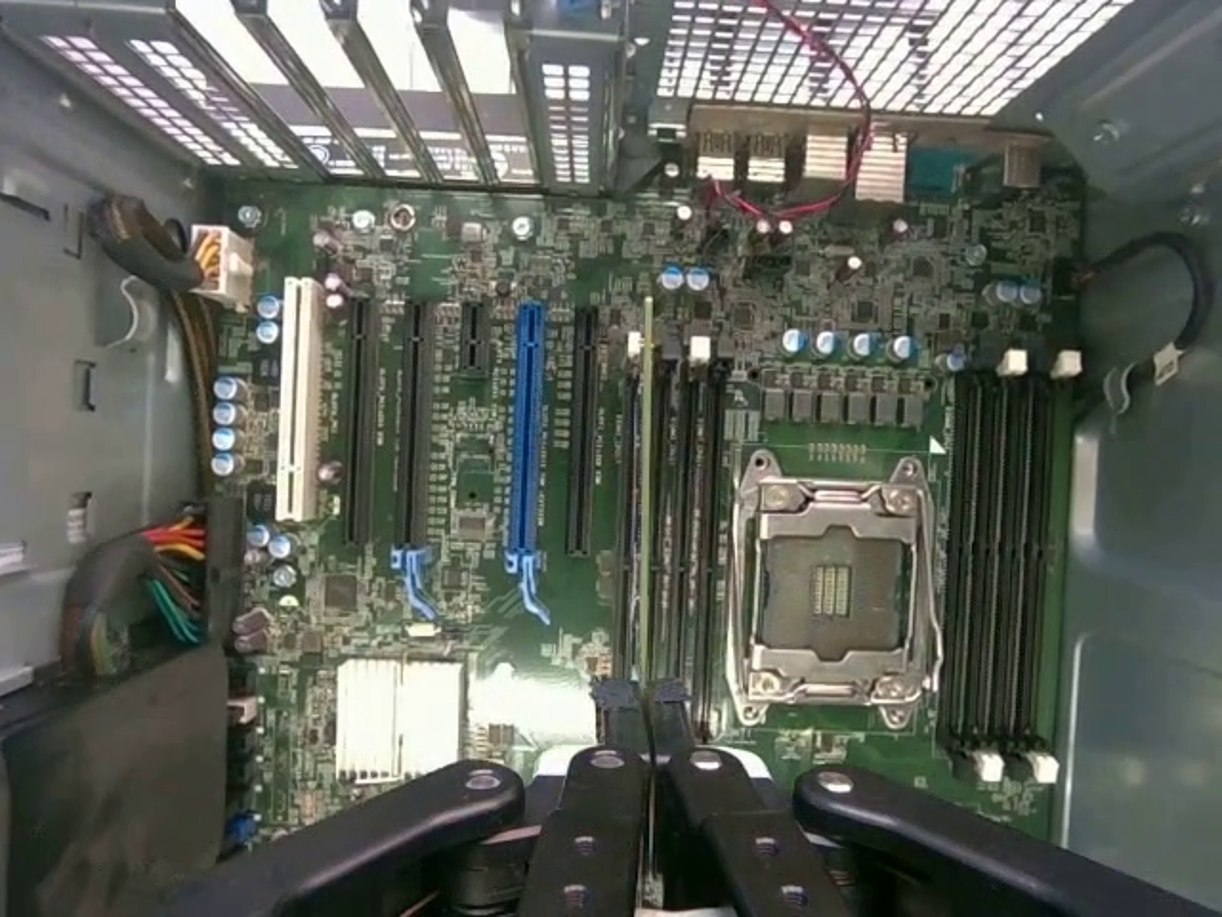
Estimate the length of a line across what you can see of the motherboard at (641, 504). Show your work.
True size: about 30.7 cm
Edges: (247, 505), (1066, 503)
Size in the image = sqrt((1066 - 247)^2 + (505 - 503)^2) = 819 px
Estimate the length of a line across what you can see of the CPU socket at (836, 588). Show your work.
True size: about 8.3 cm
Edges: (833, 704), (839, 482)
Size in the image = sqrt((839 - 833)^2 + (704 - 482)^2) = 222 px
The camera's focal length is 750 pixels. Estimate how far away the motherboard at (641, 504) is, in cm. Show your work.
Distance = focal length * true size / size in the image = 750 * 30.7 / 819 = 28.1 cm
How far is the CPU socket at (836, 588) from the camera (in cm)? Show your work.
Distance = focal length * true size / size in the image = 750 * 8.3 / 222 = 28.0 cm
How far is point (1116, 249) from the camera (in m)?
0.27
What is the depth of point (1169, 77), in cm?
18.9
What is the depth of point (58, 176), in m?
0.20
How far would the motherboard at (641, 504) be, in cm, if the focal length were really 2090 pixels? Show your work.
Distance = focal length * true size / size in the image = 2090 * 30.7 / 819 = 78.3 cm
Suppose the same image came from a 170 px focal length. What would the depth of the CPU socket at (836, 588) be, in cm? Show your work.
Distance = focal length * true size / size in the image = 170 * 8.3 / 222 = 6.4 cm
